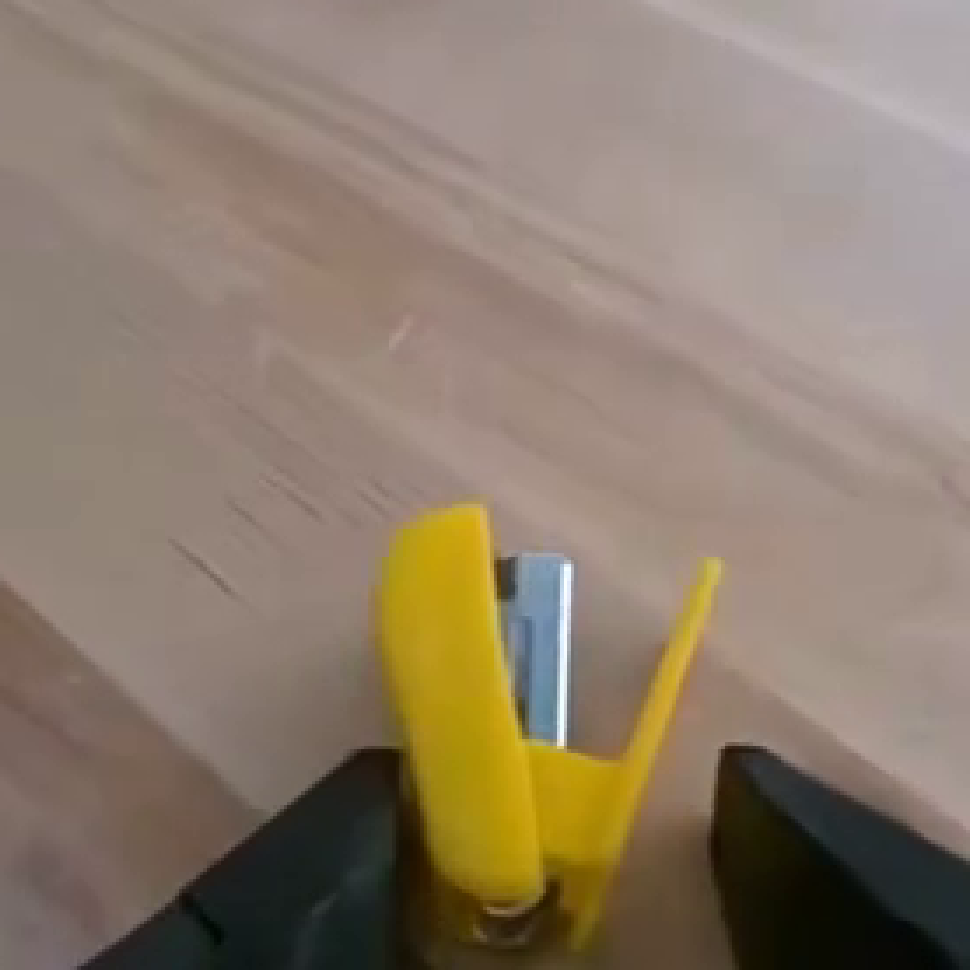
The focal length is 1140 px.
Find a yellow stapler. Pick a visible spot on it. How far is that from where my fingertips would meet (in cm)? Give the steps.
Where the fingertips would meet: pixel (574, 793), depth ≈ 10.9 cm
Yellow stapler: pixel (558, 789), depth ≈ 9.1 cm
Forward = object depth − fingertip depth = 9.1 − 10.9 = -1.8 cm
Right of the fingertips ≈ -0.3 cm
Down from the fingertips ≈ -0.3 cm
Total distance = √(forward² + right² + down²) = √((-1.8)² + (-0.3)² + (-0.3)²) = 1.8 cm
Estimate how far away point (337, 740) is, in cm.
10.1
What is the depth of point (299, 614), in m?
0.106
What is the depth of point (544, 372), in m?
0.121
